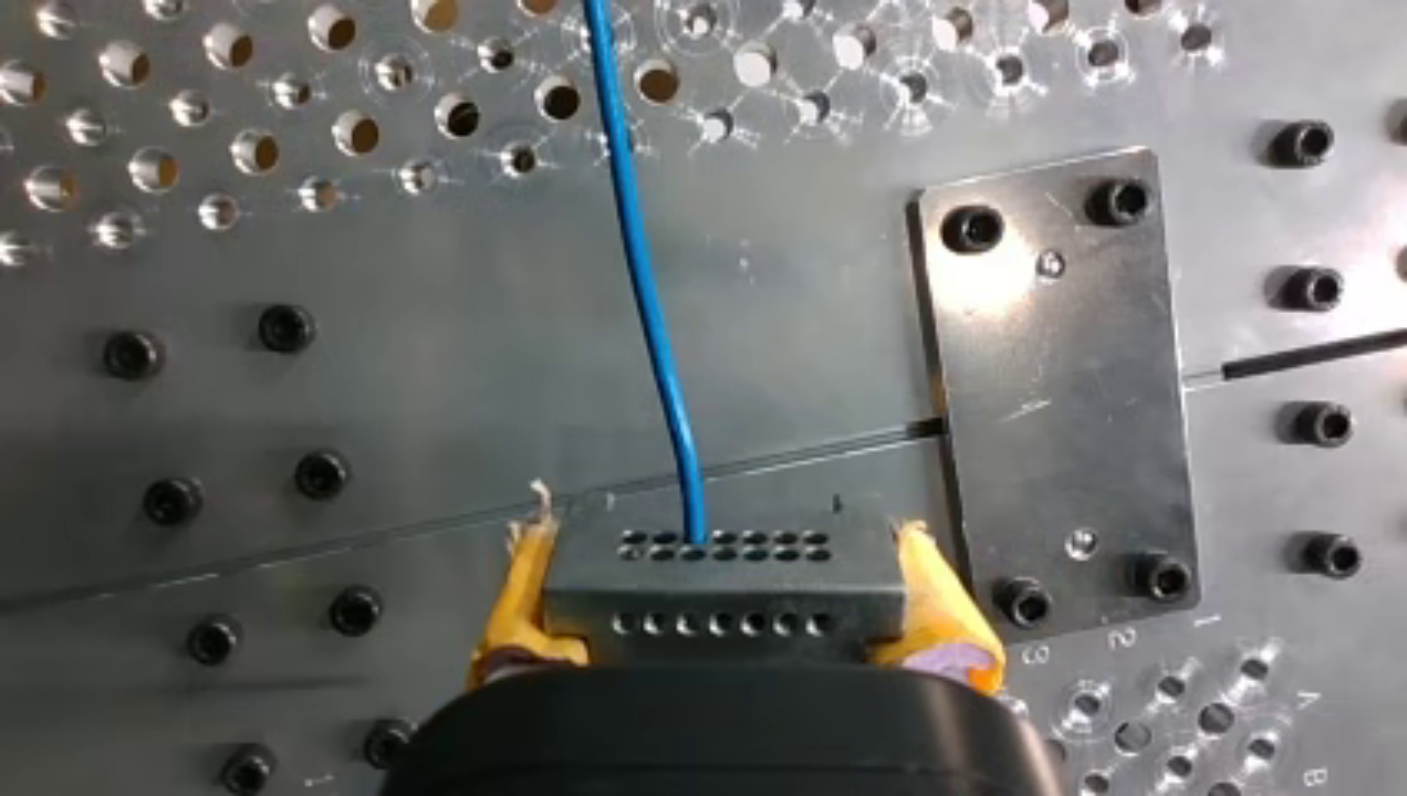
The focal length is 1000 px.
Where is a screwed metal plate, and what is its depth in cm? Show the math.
Location: (1060, 399)
Endpoints: (1028, 170), (1092, 623)
Size in the image = √((1092 - 1028)² + (623 - 170)²) = 457 px
Actual size ≈ 9.7 cm
Depth = focal length × actual size / size in the image = 1000 × 9.7 / 457 = 21.2 cm
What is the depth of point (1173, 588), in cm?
21.6
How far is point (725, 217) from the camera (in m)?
0.204
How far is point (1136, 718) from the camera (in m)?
0.227
